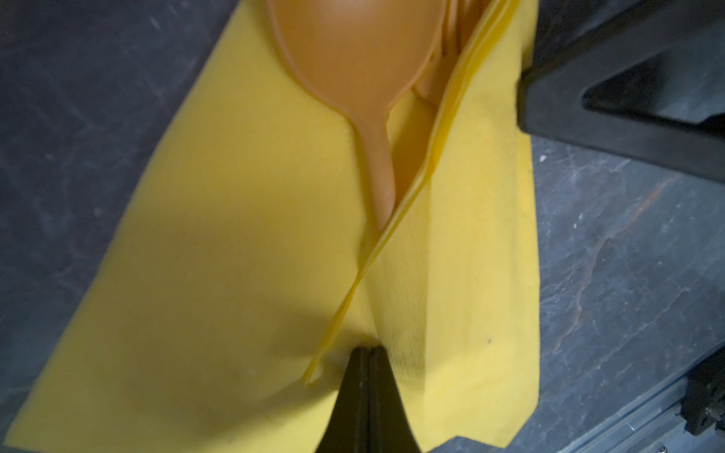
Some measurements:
**Question:** Tell me how far into the scene the paper napkin at (196, 275) sits, measured from the camera. Use inches. Answer in JSON.
**Answer:** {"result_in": 2.7}

**Question:** the surface at (202, 23) further than 4 in from cam
Answer in JSON.
**Answer:** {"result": false}

**Question:** How far are the surface at (185, 380) and the paper napkin at (196, 275) from each other (inches)? Answer in JSON.
**Answer:** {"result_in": 1.3}

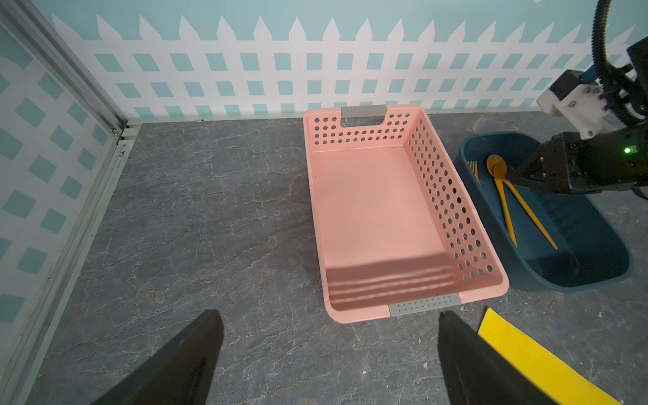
**Question:** Tell me how far into the scene the empty pink basket at (372, 210) sits, measured from the camera. Use inches. Answer in JSON.
**Answer:** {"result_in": 14.9}

**Question:** the surface at (567, 246) further than 30 in from cam
Answer in JSON.
**Answer:** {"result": false}

**Question:** How far are the empty pink basket at (372, 210) and the surface at (345, 170) from each other (inches)? Answer in JSON.
**Answer:** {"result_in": 3.4}

